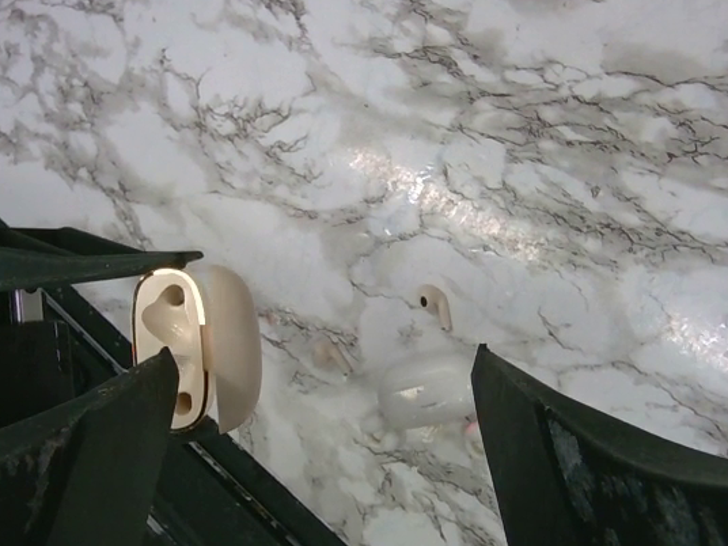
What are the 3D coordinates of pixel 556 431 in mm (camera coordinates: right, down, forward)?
(33, 27, 90)

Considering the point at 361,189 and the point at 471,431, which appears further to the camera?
the point at 361,189

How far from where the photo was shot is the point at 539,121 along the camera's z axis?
1.104 ft

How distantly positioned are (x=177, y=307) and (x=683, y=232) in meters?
0.273

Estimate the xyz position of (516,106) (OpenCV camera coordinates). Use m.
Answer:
(0.096, -0.105, 0.343)

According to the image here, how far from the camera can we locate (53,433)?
8.7cm

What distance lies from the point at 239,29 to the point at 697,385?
405mm

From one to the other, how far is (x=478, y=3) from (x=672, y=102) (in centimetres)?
13.8

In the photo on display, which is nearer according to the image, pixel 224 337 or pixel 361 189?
pixel 224 337

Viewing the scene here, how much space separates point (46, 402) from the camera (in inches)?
8.27

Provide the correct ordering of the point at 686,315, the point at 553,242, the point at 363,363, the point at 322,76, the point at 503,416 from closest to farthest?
1. the point at 503,416
2. the point at 686,315
3. the point at 553,242
4. the point at 363,363
5. the point at 322,76

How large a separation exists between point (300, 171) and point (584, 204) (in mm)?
195

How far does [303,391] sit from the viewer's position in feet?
1.223

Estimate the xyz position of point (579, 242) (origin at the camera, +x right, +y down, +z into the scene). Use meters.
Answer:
(0.127, -0.018, 0.320)

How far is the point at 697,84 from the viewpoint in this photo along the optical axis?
30.8cm

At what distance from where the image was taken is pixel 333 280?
1.230ft

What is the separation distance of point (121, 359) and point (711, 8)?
1.556 feet

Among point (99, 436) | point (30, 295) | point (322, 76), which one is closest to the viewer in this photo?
point (99, 436)

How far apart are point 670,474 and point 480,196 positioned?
0.292 meters

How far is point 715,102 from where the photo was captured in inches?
11.95

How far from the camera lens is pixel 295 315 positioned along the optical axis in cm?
38.2

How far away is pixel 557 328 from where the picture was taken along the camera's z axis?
0.318 meters

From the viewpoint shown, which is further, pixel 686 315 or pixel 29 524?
pixel 686 315
